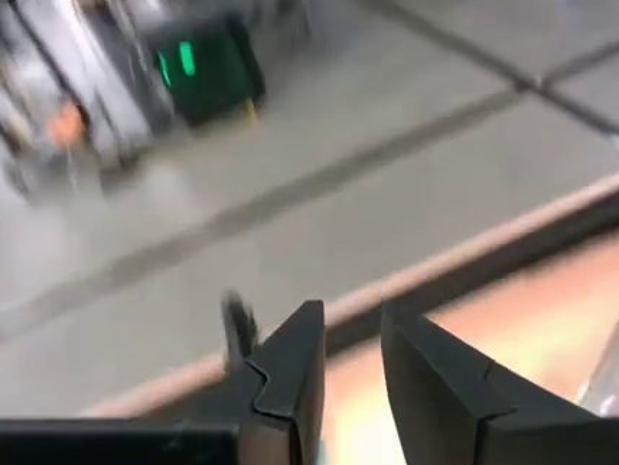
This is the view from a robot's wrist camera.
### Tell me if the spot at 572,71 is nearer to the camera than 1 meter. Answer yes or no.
No

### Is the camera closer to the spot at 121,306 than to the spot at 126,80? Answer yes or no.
Yes

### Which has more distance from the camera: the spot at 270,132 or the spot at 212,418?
The spot at 270,132

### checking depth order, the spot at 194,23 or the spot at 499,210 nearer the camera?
The spot at 499,210

